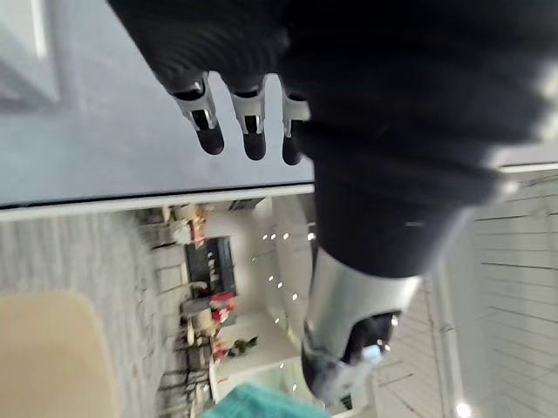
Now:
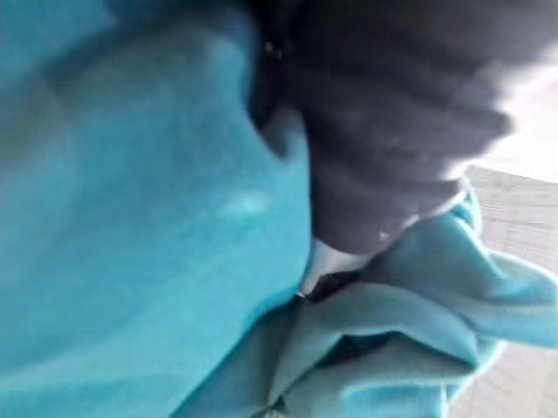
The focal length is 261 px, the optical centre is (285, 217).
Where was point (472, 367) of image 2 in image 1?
out of view
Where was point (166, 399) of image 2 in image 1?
out of view
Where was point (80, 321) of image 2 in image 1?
out of view
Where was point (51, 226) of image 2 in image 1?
out of view
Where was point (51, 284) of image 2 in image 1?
out of view
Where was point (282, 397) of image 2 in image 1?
out of view
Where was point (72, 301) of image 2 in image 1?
out of view
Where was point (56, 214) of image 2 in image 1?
out of view
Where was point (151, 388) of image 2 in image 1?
out of view
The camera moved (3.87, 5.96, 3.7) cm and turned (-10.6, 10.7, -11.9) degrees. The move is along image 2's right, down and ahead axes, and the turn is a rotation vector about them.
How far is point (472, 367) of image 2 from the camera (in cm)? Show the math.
Same point in image 1: out of view, so can't triangulate
Depth ~ 6.8 cm
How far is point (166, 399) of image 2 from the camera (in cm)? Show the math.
Same point in image 1: out of view, so can't triangulate
Depth ~ 7.2 cm
